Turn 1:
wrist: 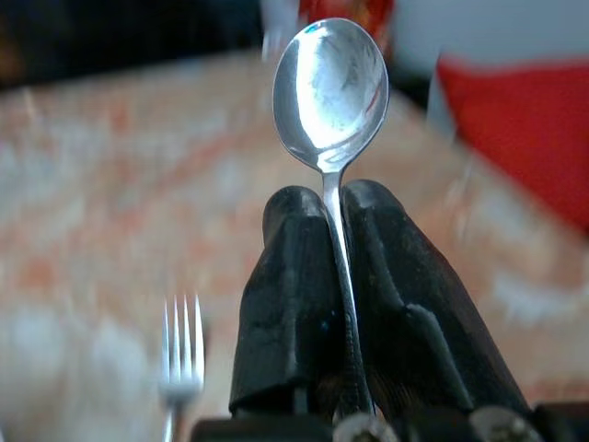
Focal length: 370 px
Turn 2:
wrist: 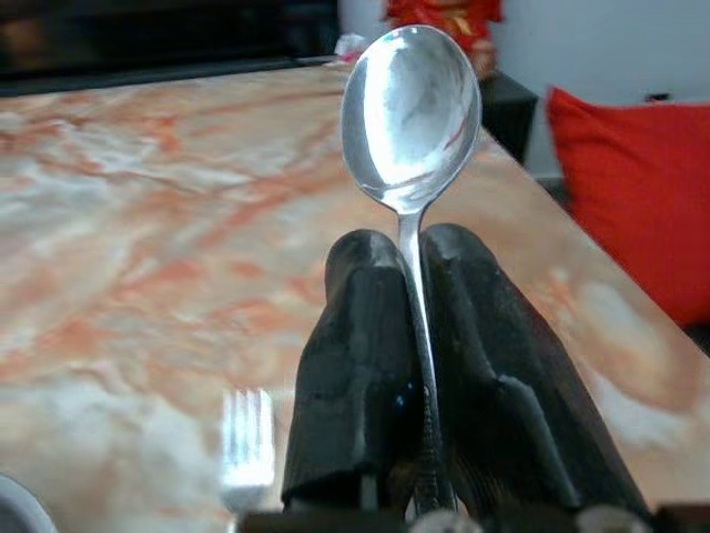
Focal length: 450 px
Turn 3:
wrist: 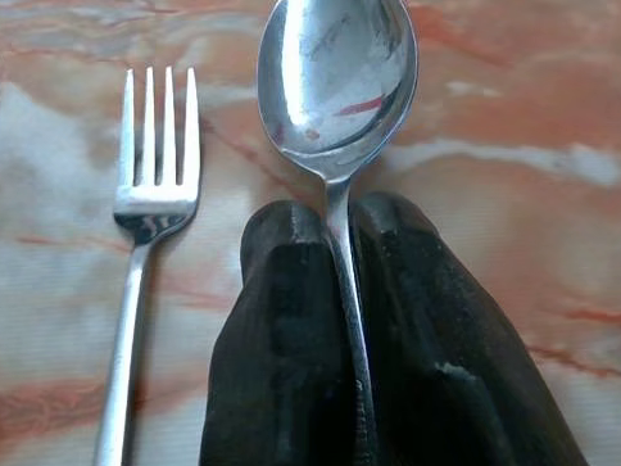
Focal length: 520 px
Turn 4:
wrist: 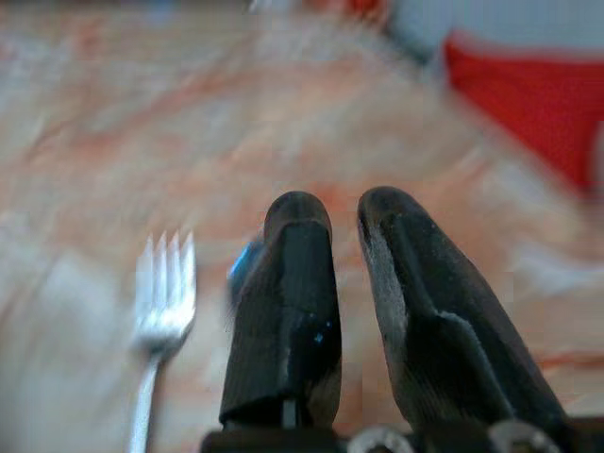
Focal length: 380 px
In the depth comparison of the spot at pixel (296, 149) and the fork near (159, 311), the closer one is the fork near (159, 311).
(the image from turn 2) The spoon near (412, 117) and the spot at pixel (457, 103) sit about 1.2 centimetres from each other.
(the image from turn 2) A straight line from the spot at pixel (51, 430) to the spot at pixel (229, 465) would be 10.2 centimetres long.
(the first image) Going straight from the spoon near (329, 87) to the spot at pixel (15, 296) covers 26.3 centimetres.
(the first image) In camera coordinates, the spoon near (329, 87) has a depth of 11.5 centimetres.
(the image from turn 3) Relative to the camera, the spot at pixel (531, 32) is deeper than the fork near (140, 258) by 6.3 centimetres.
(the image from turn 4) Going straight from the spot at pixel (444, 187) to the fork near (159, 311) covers 17.5 centimetres.
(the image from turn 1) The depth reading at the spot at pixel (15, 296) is 25.4 centimetres.
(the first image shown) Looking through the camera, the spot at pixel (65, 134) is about 49.8 centimetres away.
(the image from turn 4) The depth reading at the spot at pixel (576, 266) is 19.2 centimetres.
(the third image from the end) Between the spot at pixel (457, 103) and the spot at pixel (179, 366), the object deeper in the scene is the spot at pixel (179, 366).
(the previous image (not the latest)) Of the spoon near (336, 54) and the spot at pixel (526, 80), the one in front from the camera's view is the spoon near (336, 54).
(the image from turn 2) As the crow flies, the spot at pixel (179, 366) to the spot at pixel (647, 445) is 25.0 centimetres.
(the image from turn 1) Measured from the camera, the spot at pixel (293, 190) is 10.2 centimetres away.
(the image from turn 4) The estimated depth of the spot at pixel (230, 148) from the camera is 25.9 centimetres.
